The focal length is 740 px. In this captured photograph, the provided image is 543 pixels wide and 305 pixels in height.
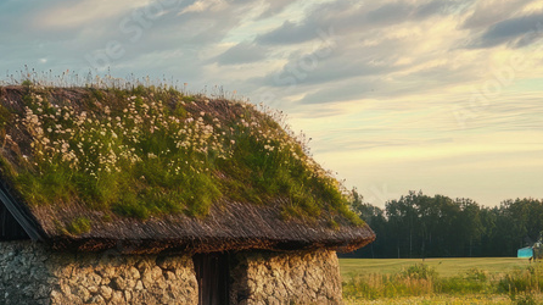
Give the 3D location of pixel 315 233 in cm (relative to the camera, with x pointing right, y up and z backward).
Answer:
(102, -191, -1757)

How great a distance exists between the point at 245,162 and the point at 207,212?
310cm

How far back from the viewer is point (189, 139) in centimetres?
1821

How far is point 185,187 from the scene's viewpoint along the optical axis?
16.4 m

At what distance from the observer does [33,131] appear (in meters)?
15.8

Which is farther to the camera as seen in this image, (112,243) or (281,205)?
(281,205)

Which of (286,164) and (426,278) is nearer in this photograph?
(286,164)

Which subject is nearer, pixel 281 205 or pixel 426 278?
pixel 281 205

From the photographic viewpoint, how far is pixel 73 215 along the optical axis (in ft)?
46.2

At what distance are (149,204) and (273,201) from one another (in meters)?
3.57

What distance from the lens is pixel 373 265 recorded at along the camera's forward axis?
6567 centimetres

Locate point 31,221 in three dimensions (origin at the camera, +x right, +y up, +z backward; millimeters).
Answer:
(-4496, -1270, -13493)

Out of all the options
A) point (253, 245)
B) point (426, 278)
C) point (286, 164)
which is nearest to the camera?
point (253, 245)

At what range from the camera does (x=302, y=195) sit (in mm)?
18636

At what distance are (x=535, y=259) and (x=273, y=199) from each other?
24922 millimetres

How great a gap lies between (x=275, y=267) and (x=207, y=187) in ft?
8.57

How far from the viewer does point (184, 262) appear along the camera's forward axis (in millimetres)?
15996

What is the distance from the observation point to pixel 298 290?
18.0 meters

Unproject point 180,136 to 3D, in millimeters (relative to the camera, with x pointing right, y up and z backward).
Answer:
(-2237, 400, -18241)

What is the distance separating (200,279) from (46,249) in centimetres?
434

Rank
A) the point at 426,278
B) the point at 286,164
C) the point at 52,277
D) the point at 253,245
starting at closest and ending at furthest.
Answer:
the point at 52,277
the point at 253,245
the point at 286,164
the point at 426,278

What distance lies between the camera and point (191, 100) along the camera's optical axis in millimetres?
20257

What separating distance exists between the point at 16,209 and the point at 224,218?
452 cm
